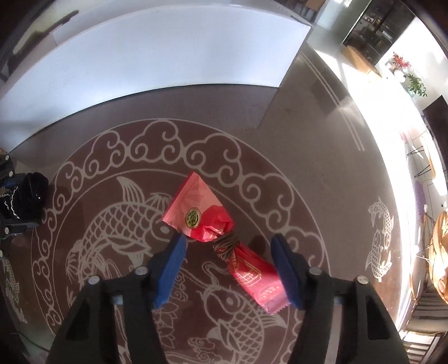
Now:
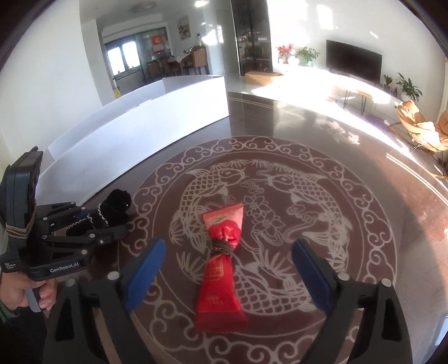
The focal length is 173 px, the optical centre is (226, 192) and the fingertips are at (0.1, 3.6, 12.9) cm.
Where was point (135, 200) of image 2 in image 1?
[57, 177]
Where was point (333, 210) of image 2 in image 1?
[241, 362]
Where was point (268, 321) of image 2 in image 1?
out of view
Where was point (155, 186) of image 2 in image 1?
[79, 172]
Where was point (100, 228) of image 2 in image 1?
[12, 220]
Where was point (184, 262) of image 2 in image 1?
[70, 300]
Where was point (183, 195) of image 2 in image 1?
[94, 220]
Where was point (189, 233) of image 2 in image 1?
[80, 278]
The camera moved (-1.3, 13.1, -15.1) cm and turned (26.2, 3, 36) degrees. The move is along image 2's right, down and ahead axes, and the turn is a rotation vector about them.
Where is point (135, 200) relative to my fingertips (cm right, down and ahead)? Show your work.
In image 1: (57, 177)
Lens distortion: too large to triangulate
Depth ≈ 23.2 cm
Right of the camera ≈ -13.7 cm
Down from the camera ≈ 1.2 cm
From the fingertips = (right, down, depth) - fingertips = (-13.7, 1.2, 23.2) - (0.1, 3.6, 12.9) = (-13.8, -2.4, 10.3) cm
Would closing now pinch that exact spot? no
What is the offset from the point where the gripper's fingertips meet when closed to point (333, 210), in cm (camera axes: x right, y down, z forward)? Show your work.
In image 1: (241, 362)
Lens distortion: too large to triangulate
Depth ≈ 18.0 cm
Right of the camera ≈ 12.9 cm
Down from the camera ≈ 2.2 cm
From the fingertips = (right, down, depth) - fingertips = (12.9, 2.2, 18.0) - (0.1, 3.6, 12.9) = (12.8, -1.4, 5.1) cm
Would closing now pinch that exact spot? no
